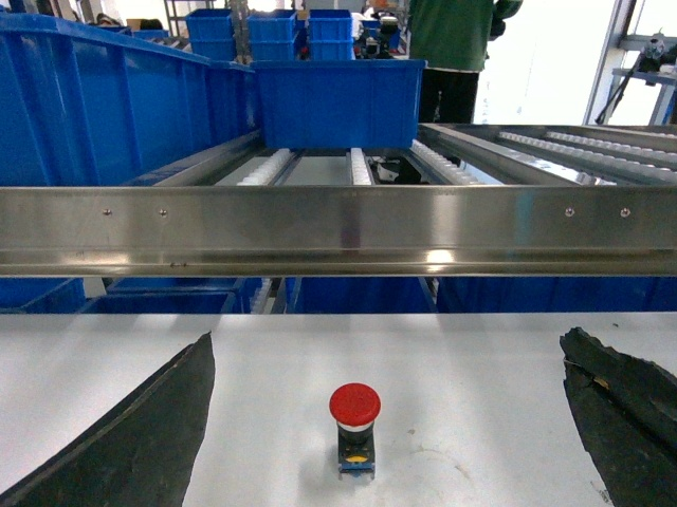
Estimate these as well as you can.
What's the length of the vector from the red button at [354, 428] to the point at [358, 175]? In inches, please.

15.6

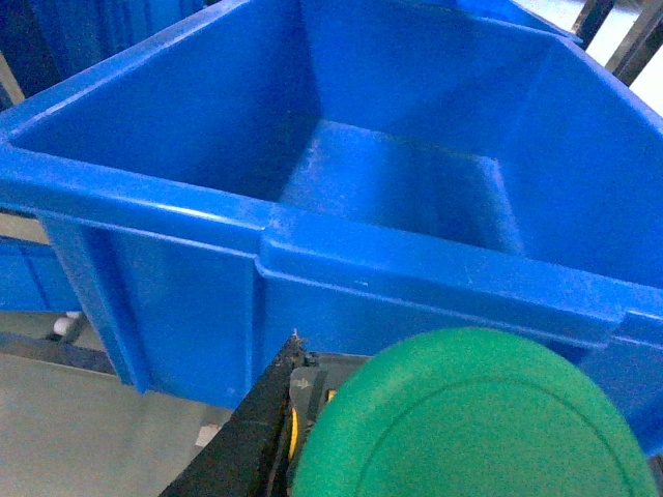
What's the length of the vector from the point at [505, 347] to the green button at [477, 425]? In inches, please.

0.6

